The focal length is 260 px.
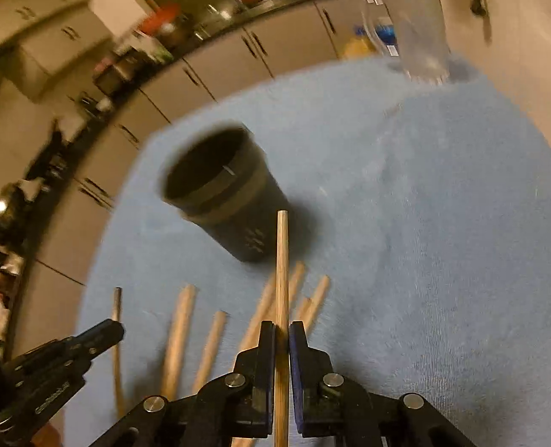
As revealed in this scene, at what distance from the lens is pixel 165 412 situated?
0.06 m

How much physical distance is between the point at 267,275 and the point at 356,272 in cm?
7.6

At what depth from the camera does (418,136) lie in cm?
24.1

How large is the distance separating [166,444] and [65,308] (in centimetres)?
103.6

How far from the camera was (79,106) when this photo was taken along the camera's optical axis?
49.87 inches

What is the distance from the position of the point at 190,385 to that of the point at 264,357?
15.8 cm

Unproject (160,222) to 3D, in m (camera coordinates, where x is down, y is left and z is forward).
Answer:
(-0.006, 0.161, 0.341)

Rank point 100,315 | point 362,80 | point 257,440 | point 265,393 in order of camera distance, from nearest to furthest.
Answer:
point 265,393, point 257,440, point 100,315, point 362,80

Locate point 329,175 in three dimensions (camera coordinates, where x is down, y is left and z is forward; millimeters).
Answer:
(-49, -54, 258)

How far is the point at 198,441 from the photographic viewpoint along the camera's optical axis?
0.149 feet

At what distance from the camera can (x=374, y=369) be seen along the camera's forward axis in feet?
0.48

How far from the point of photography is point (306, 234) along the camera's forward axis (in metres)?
0.23

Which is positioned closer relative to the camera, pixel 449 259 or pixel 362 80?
pixel 449 259

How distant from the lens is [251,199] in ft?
0.61

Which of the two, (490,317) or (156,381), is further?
(156,381)

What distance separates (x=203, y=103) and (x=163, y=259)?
1.37 m

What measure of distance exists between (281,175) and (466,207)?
0.19 m

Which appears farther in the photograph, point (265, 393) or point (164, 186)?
point (164, 186)

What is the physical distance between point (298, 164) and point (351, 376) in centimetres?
21.9

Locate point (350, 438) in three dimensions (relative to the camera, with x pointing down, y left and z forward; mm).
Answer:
(53, -19, 46)

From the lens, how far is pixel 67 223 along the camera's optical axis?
793 millimetres

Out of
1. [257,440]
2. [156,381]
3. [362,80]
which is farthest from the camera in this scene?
[362,80]

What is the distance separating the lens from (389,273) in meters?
0.18
